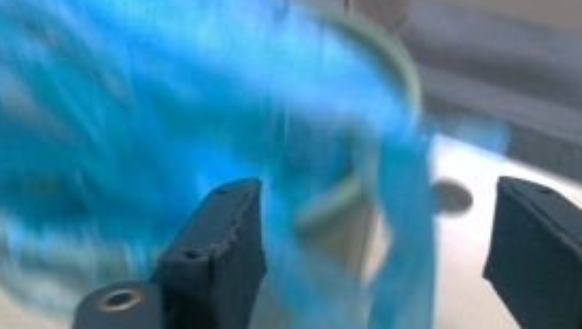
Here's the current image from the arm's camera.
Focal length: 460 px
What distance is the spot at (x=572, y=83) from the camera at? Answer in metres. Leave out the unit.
1.73

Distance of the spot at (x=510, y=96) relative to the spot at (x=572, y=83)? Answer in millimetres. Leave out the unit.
294

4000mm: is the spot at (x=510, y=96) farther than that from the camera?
No.

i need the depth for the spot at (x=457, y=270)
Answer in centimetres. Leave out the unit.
37

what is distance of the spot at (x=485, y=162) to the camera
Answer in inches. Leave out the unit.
19

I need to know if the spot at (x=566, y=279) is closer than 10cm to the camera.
Yes.

